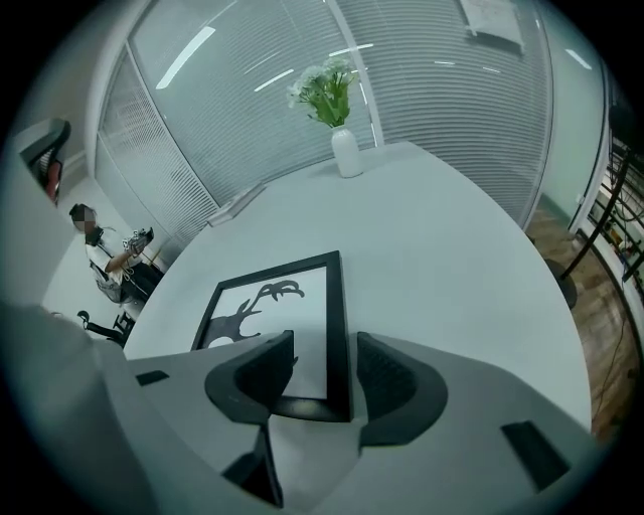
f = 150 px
[request] If I'm looking through this camera, how far away is the spot at pixel (319,251) (inches)? Roughly is fine. Reply in plain English.
[reply] From the look of it, the spot at pixel (319,251) is 8in from the camera.
[request] What's the depth of the spot at pixel (209,287) in this frame (inches)? Roughly is fine. Reply in plain English.
[reply] Measured from the camera, the spot at pixel (209,287) is 10in away.
[request] Find the distance between the spot at pixel (233,215) and the camera. Use inches. Roughly is fine. Reply in plain English.
[reply] Seen from the camera, the spot at pixel (233,215) lies at a depth of 21in.
[request] Next, the distance between the spot at pixel (426,168) and the spot at pixel (396,243). Use inches. Roughly is fine. Reply in plain English.
[reply] The straight-line distance between the spot at pixel (426,168) and the spot at pixel (396,243) is 11in.
